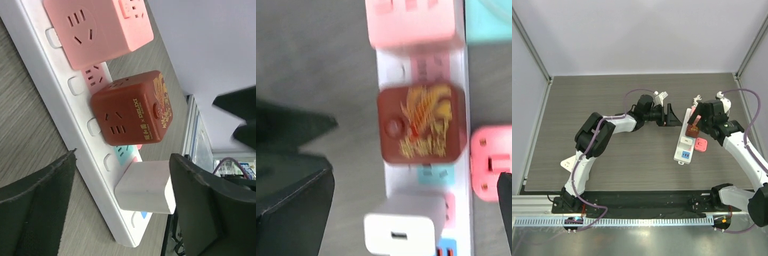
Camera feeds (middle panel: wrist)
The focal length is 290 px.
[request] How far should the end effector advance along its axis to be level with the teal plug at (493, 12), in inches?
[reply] About 6 in.
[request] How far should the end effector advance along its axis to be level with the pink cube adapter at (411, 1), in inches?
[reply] About 4 in.
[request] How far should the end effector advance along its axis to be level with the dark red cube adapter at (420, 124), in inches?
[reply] About 2 in.
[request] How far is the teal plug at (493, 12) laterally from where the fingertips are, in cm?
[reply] Right by 6 cm.
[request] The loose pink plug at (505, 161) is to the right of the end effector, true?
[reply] Yes.
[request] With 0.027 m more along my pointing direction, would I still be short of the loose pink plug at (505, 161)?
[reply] Yes.
